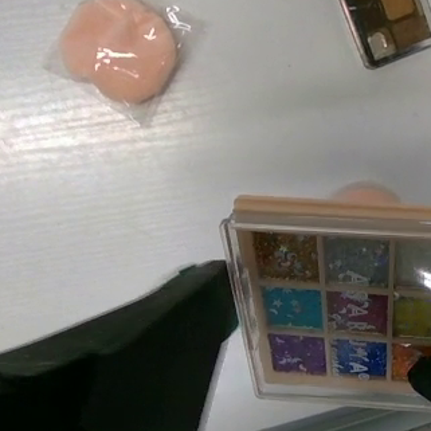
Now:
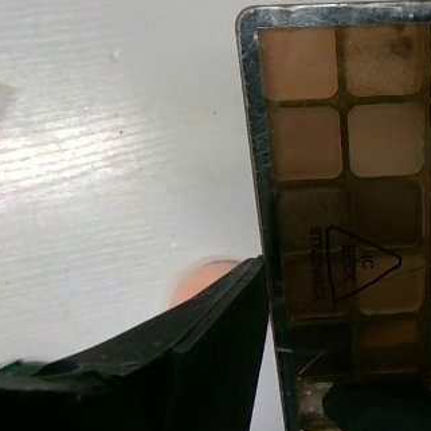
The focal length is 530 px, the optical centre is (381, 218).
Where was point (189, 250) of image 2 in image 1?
[341, 176]
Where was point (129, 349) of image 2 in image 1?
on the gripper
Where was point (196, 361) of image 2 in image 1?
on the gripper
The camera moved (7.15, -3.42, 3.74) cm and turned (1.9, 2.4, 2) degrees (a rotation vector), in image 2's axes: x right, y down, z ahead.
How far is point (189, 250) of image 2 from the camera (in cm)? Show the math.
Match in image 1: (341, 176)
Lens distortion: small
Without the rotation = (341, 176) rotated by (-1.9, -2.4, -2) degrees = (318, 195)
Disparity in x = 318 - 189 = 129 px
Pixels from centre = 318 - 381 = -63 px
Depth = (focal length * move right - pixels from centre * move ahead) / disparity = (530 * 7.15 - (-63) * 3.74) / 129 = (3789.5 - (-235.62)) / 129 = 4025.12 / 129 = 31.2 cm
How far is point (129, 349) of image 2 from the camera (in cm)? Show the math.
Match in image 1: it moves with the camera, so can't triangulate
Depth by eye ≈ 8.3 cm
